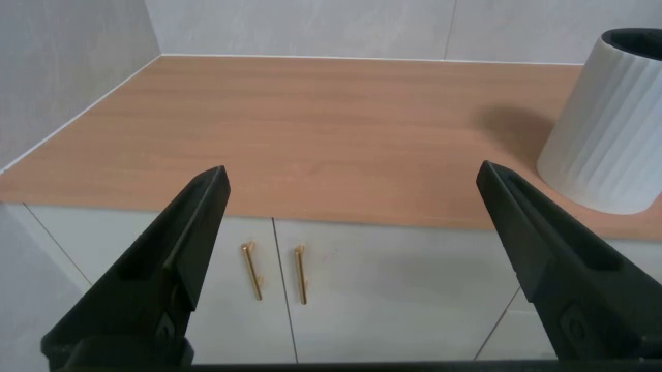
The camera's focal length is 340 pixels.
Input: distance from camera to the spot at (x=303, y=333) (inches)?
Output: The camera is 29.5 in from the spot at (x=303, y=333).
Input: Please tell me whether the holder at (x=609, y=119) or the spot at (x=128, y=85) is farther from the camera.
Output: That's the spot at (x=128, y=85).
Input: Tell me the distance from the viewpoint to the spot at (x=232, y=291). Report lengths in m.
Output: Roughly 0.639 m from the viewpoint.
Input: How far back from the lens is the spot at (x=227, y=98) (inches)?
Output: The camera is 28.2 in from the spot at (x=227, y=98).
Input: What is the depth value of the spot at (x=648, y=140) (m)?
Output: Roughly 0.382 m.
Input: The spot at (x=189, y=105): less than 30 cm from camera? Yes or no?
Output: no
